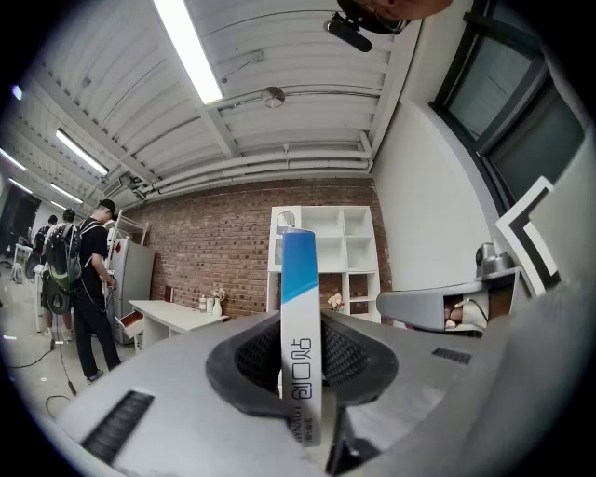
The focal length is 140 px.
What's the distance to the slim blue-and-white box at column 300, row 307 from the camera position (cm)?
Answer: 7.8 centimeters
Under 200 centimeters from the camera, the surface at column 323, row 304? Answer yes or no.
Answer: Yes
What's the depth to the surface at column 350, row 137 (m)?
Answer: 1.614 meters
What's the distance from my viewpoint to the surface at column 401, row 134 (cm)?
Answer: 107.6 centimeters
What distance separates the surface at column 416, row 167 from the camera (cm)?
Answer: 97.6 centimeters
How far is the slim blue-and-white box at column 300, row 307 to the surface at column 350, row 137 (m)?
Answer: 2.221 meters
